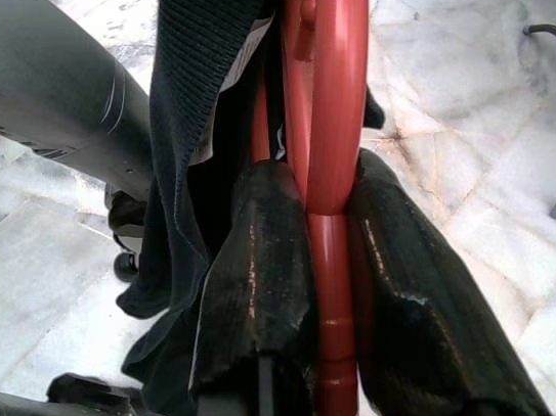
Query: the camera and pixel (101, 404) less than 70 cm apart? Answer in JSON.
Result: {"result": true}
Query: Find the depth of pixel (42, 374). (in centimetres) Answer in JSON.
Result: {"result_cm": 73.0}
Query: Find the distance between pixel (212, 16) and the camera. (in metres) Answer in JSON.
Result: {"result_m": 0.076}
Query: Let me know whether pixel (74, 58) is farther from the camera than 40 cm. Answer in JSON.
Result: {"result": false}
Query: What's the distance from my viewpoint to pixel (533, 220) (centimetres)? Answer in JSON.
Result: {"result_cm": 96.7}
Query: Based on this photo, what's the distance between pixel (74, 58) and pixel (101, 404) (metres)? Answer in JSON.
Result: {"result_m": 0.369}
